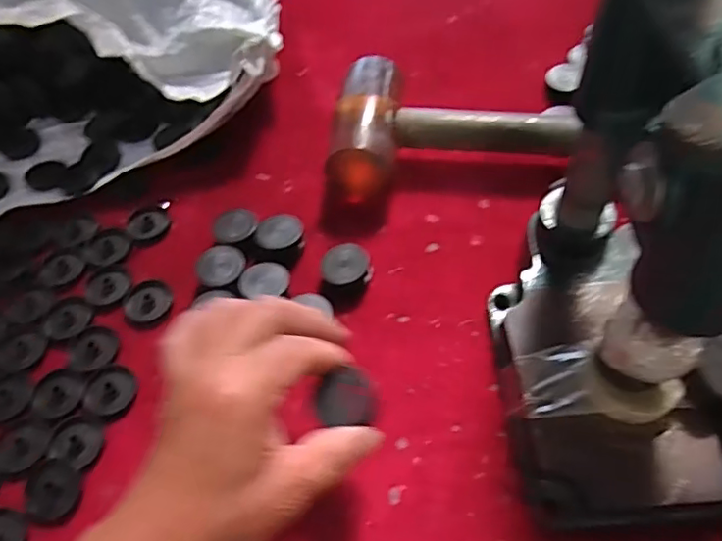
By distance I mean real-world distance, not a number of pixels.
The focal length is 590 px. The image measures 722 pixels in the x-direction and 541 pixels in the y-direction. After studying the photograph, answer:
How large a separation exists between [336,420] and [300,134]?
0.914 feet

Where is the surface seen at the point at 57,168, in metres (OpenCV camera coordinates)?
(-0.244, -0.083, 0.466)

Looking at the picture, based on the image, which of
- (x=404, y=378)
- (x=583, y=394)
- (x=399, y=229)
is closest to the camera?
(x=583, y=394)

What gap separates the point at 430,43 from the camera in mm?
541

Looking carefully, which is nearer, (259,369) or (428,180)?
(259,369)

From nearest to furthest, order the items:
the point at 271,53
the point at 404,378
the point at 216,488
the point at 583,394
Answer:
1. the point at 216,488
2. the point at 583,394
3. the point at 404,378
4. the point at 271,53

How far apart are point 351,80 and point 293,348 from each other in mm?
253

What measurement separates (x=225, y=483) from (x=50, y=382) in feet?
0.654

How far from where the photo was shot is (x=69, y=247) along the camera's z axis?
1.412 feet

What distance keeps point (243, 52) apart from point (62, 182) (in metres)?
0.175

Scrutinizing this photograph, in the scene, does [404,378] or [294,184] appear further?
[294,184]

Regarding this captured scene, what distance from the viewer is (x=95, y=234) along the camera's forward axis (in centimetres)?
43.5

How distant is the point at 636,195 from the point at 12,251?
42.0 centimetres

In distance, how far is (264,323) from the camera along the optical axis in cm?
28.1

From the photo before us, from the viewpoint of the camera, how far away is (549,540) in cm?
30.9

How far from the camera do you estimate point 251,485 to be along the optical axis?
0.241 metres

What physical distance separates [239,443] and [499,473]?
162 millimetres

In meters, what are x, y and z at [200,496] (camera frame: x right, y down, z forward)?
(-0.064, 0.090, 0.231)

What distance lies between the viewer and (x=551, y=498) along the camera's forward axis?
32.0 centimetres

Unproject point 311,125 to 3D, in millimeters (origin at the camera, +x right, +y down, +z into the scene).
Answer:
(-42, -123, 495)

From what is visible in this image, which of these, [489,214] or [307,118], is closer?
[489,214]

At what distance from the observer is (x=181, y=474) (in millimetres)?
232

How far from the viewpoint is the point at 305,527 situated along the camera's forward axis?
1.058 feet
